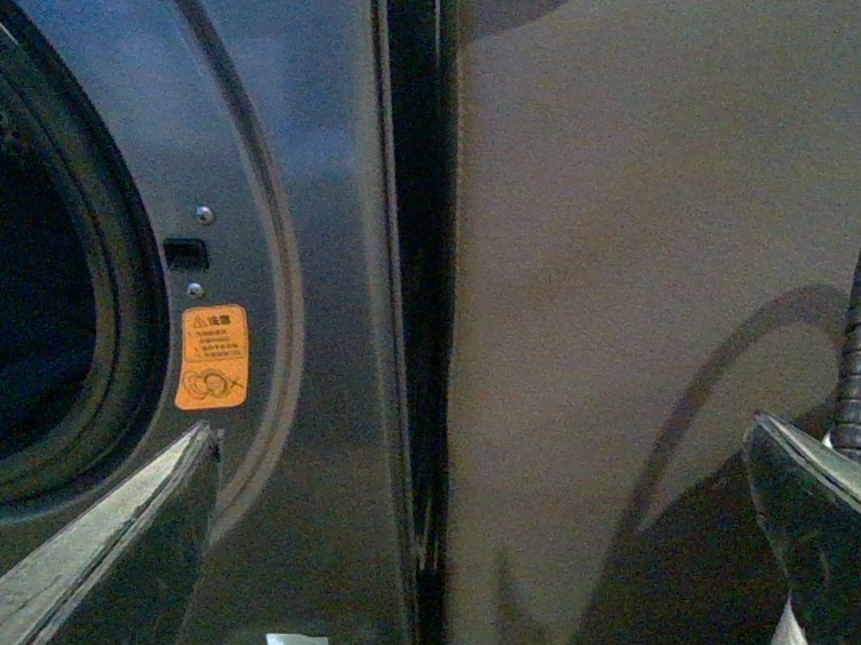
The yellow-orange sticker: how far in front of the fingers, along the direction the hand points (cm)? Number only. 17.1
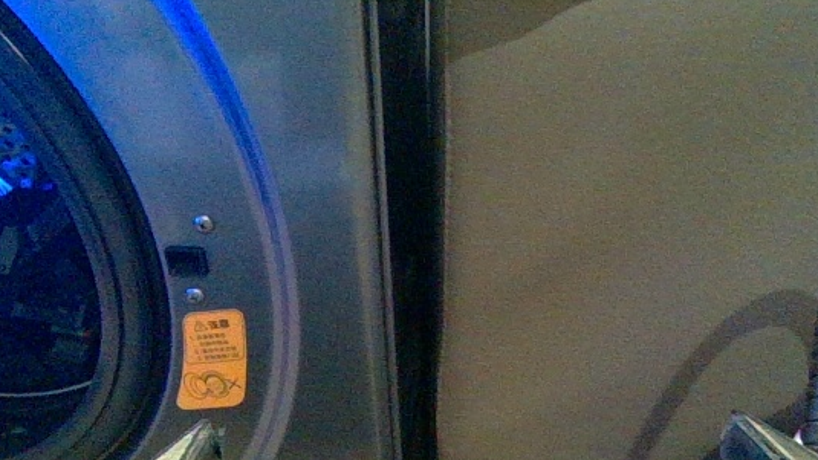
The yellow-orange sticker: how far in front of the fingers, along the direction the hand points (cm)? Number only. 17.1
